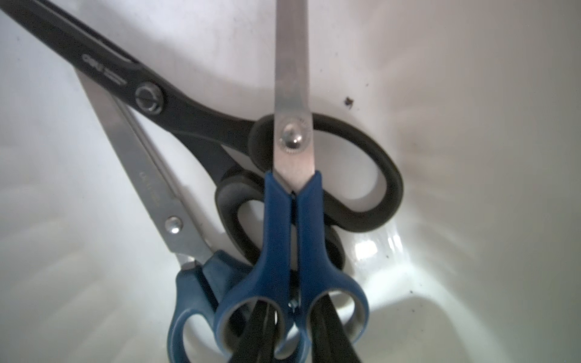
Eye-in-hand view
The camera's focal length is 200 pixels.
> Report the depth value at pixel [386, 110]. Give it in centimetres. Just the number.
8.5
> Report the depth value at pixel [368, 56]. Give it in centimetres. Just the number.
8.1
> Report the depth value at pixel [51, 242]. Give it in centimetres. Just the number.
9.9
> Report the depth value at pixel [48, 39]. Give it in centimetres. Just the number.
7.5
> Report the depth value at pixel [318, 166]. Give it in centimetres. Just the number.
9.0
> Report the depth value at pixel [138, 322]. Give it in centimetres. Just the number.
10.9
